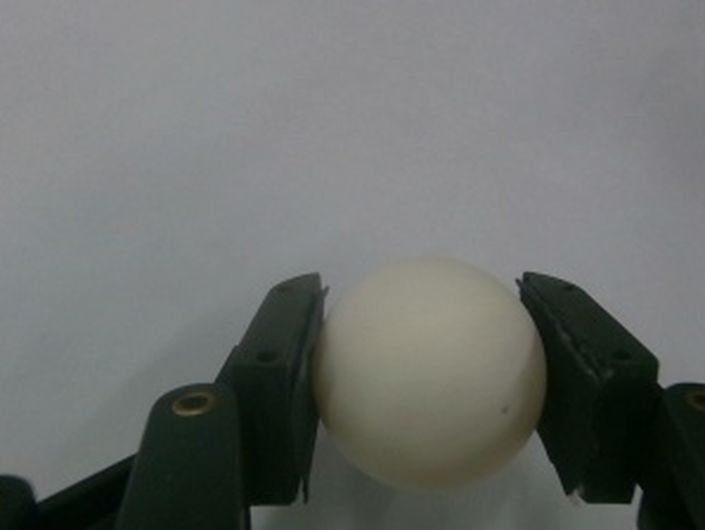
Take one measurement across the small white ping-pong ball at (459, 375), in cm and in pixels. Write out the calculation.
Actual span ≈ 3.2 cm
Opposite edges: (315, 375), (545, 375)
Span in the image = 545 - 315 = 230 px
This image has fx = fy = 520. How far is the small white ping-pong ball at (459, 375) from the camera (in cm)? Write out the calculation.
Depth = focal length * actual span / span in the image = 520 * 3.2 / 230 = 7.2 cm
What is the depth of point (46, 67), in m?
0.17
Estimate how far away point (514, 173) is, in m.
0.17
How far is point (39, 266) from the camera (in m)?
0.13
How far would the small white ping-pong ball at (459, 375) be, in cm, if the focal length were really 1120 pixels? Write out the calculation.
Depth = focal length * actual span / span in the image = 1120 * 3.2 / 230 = 15.6 cm
